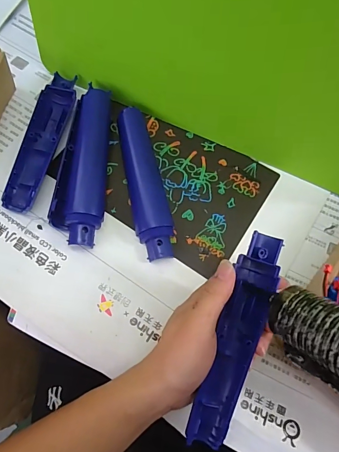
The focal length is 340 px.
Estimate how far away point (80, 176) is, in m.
0.34
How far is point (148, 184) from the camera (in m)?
0.34
